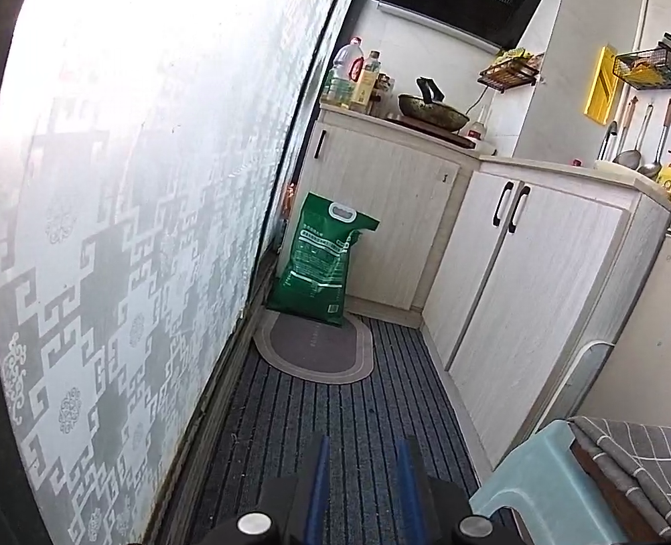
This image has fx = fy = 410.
Prompt: i need the depth for point column 321, row 268
A rough figure will do.
Response: Seen from the camera, point column 321, row 268 lies at a depth of 1.40 metres.

Prompt: Quick one: depth of the striped floor mat at column 367, row 408? A rough figure will do.
Response: The distance from the camera to the striped floor mat at column 367, row 408 is 1.00 metres.

Prompt: At what distance from the camera does point column 598, row 441 appear? A rough figure will do.
Response: Looking through the camera, point column 598, row 441 is about 0.23 metres away.

Prompt: Depth estimate for point column 510, row 192, please. A rough figure will do.
Response: The camera's distance to point column 510, row 192 comes out to 1.04 metres.

Prompt: How distant is the striped floor mat at column 367, row 408 from point column 321, row 268? A rough figure will do.
Response: The distance from point column 321, row 268 to the striped floor mat at column 367, row 408 is 0.55 metres.

Prompt: Need the closer of point column 442, row 275 and point column 225, row 402 to the camera.
Response: Of point column 442, row 275 and point column 225, row 402, nearest the camera position is point column 225, row 402.

Prompt: In the actual world, point column 577, row 221 is how far from point column 225, row 402? A rough figure will do.
Response: The segment joining point column 577, row 221 and point column 225, row 402 has a length of 0.81 metres.

Prompt: Measure how far point column 442, row 275 and point column 666, row 72 are from each other. A rough figure will do.
Response: Taking depth into account, point column 442, row 275 and point column 666, row 72 are 1.16 metres apart.

